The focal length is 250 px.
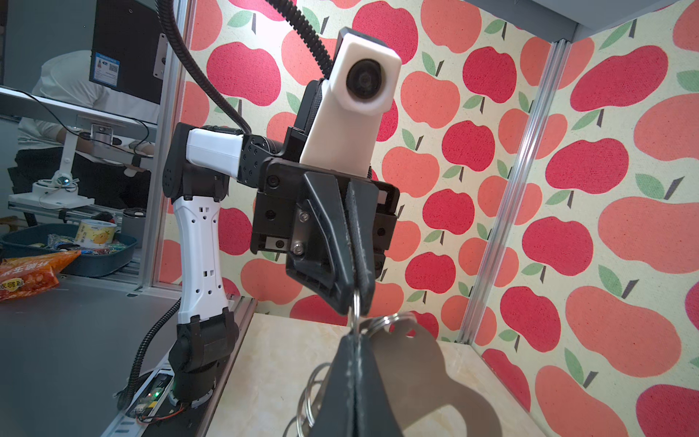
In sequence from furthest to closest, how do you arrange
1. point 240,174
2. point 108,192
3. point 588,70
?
point 108,192 → point 588,70 → point 240,174

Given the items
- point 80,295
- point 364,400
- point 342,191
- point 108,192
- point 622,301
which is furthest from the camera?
point 108,192

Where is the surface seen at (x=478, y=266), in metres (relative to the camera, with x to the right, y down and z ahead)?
(0.439, 0.193, 0.860)

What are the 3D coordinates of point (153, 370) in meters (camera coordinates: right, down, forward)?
(-0.368, 0.281, 0.450)

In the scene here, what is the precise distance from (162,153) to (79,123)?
0.903 feet

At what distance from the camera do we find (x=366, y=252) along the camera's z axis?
0.367 ft

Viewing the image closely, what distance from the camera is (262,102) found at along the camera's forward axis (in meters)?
0.669

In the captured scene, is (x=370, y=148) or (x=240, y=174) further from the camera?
(x=240, y=174)

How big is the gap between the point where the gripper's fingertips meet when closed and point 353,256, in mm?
35

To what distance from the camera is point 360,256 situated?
0.111 metres

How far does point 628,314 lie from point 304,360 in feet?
2.271

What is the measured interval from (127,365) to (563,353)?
0.938m

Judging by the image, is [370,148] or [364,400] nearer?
[364,400]

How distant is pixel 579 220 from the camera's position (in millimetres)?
624

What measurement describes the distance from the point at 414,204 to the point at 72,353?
82.3 cm

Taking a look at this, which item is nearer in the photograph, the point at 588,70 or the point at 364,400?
the point at 364,400

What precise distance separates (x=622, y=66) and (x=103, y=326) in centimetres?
132.6

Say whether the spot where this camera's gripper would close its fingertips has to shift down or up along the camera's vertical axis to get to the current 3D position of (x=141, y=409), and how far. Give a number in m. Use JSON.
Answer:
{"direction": "down", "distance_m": 0.247}

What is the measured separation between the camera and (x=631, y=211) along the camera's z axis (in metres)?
0.532

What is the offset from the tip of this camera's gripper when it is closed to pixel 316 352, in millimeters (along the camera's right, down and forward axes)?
(-90, 285, 511)

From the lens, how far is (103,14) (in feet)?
2.009

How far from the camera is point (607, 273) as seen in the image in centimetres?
54.6

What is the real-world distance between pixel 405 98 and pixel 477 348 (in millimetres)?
806

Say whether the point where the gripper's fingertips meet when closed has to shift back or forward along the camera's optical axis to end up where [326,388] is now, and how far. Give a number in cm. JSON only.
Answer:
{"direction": "back", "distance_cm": 2.7}

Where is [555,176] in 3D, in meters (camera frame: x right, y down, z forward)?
(0.588, -0.086, 0.712)

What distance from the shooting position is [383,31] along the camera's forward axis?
26.94 inches

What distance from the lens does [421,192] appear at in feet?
2.557
